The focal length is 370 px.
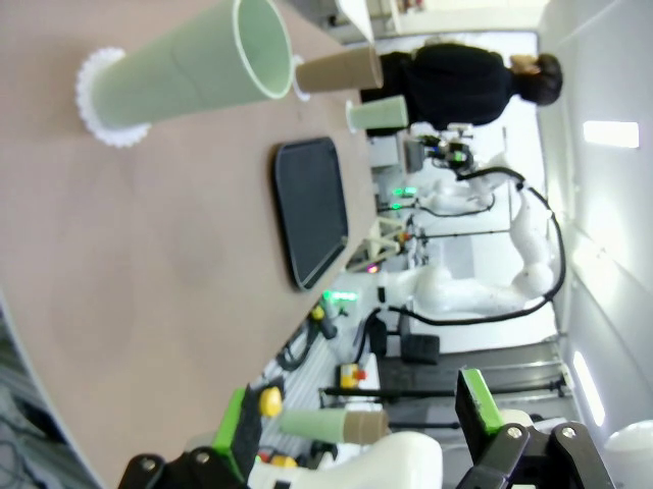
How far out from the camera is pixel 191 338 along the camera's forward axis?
1.294ft

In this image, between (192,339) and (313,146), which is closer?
(192,339)

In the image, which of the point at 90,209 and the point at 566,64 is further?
the point at 566,64

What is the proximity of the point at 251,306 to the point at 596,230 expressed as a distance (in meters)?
3.50

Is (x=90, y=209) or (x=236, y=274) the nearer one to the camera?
(x=90, y=209)

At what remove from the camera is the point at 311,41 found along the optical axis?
2.507 feet

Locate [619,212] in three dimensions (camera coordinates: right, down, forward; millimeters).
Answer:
(2463, -332, 2318)

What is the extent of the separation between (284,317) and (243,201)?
21.1 centimetres

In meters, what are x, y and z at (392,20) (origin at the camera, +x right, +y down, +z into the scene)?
(0.844, -2.681, 3.647)

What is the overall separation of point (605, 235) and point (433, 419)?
238.2 centimetres

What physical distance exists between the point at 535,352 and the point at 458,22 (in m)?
3.84

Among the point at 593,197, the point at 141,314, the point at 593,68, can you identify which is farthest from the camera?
the point at 593,197

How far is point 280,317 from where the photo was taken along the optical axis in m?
0.59

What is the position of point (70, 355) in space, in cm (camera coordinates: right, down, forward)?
(-20.3, 8.4, 24.8)

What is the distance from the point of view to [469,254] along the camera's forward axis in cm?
351.7

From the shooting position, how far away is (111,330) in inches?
11.54

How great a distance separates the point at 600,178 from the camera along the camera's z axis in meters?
2.55

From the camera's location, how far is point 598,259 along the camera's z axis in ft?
9.08

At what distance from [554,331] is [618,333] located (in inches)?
54.74

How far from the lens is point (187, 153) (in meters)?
0.40

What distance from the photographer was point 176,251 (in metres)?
0.38

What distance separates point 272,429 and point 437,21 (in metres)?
4.04

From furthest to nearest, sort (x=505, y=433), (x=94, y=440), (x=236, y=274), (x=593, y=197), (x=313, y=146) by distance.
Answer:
(x=593, y=197), (x=313, y=146), (x=236, y=274), (x=94, y=440), (x=505, y=433)
